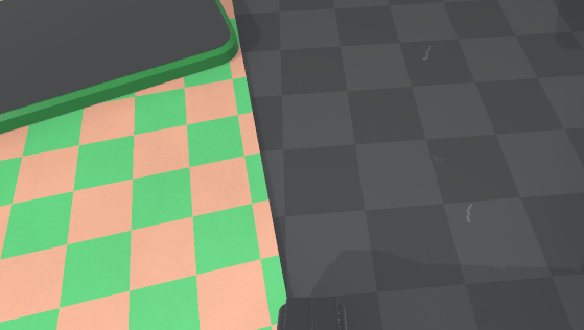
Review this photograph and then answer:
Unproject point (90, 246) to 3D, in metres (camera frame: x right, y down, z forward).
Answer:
(-0.058, 0.023, 0.122)

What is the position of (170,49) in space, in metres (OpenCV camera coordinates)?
(-0.045, -0.044, 0.152)

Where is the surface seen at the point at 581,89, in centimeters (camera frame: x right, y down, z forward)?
(11.0, -2.9, 13.9)

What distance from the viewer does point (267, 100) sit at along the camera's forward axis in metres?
0.148

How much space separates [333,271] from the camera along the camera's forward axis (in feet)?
0.369

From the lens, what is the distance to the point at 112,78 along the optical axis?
0.146 m

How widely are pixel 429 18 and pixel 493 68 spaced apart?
0.123ft

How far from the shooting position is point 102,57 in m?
0.152

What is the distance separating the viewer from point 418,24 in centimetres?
16.4

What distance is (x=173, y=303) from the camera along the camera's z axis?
0.363 ft

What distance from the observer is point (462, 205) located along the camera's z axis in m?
0.119

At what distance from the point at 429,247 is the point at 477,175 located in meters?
0.031

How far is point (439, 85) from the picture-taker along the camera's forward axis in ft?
0.475

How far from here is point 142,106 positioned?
14.9cm

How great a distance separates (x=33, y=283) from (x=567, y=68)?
19.5 centimetres
